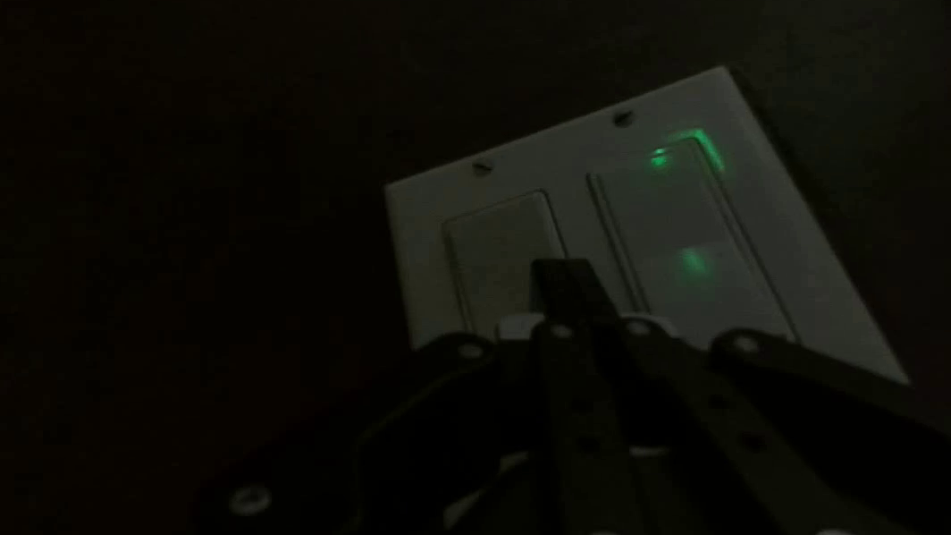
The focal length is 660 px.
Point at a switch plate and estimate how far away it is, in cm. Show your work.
Pixel: (577, 213)
Edges: (385, 192), (818, 225)
Apparent size = sqrt((818 - 385)^2 + (225 - 192)^2) = 434 px
True size: about 12.2 cm
Depth = focal length * true size / apparent size = 660 * 12.2 / 434 = 18.6 cm
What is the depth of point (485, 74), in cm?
22.4
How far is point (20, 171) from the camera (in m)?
0.273
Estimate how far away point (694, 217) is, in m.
0.176
